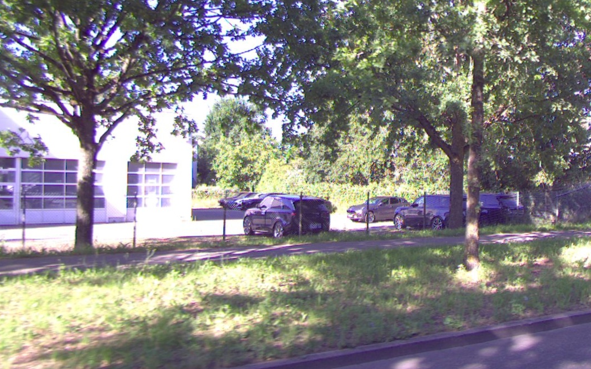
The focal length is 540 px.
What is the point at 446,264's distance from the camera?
909cm

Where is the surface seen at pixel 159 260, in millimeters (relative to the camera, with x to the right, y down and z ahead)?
(-2372, 1292, 10017)

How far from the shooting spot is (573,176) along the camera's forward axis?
92.7 feet

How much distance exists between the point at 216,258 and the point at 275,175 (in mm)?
49880

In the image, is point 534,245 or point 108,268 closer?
point 108,268

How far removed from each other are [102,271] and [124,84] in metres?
8.61

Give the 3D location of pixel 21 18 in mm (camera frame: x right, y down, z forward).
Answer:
(-4219, -2489, 9014)

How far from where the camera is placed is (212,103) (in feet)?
246

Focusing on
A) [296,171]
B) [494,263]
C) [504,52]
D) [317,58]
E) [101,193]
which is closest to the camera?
[504,52]

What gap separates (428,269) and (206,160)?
5776 cm

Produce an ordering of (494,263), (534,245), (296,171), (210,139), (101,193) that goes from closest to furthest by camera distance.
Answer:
(494,263) → (534,245) → (101,193) → (296,171) → (210,139)

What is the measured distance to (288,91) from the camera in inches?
574

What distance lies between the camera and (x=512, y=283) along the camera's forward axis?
7.62 metres

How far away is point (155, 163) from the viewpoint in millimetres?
39938

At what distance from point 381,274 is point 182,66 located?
28.2 feet

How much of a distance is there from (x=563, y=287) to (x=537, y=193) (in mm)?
25359

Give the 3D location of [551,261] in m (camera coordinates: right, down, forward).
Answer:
(4.81, 1.40, 9.77)

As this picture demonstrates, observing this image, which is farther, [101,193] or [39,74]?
[101,193]

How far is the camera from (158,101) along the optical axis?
49.0 feet

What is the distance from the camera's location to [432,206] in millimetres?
22523

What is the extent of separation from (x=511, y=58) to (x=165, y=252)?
7.40 m

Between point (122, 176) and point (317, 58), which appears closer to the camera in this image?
point (317, 58)

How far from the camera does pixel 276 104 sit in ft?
47.8
